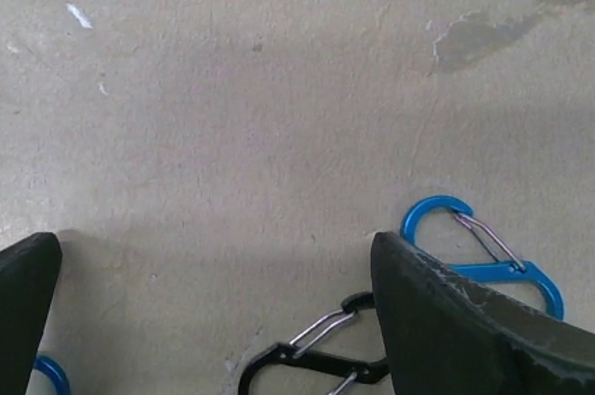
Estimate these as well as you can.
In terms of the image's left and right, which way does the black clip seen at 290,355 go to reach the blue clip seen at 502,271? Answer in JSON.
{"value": "right"}

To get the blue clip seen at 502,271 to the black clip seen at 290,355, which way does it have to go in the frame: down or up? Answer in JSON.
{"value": "down"}

